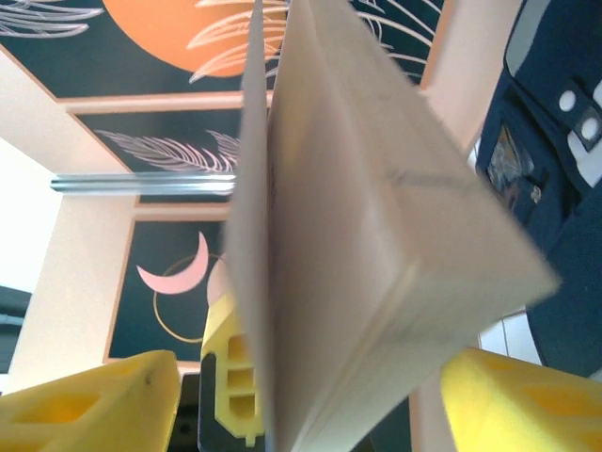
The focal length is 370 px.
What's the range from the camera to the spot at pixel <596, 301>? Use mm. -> 265
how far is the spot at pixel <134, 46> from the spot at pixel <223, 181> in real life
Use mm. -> 374
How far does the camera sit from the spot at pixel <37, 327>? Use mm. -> 807
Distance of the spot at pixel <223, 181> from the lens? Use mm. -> 860
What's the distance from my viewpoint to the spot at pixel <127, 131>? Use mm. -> 714
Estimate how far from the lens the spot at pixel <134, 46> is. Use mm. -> 520
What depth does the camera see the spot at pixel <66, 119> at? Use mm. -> 682
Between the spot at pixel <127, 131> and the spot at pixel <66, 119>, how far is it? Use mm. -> 106
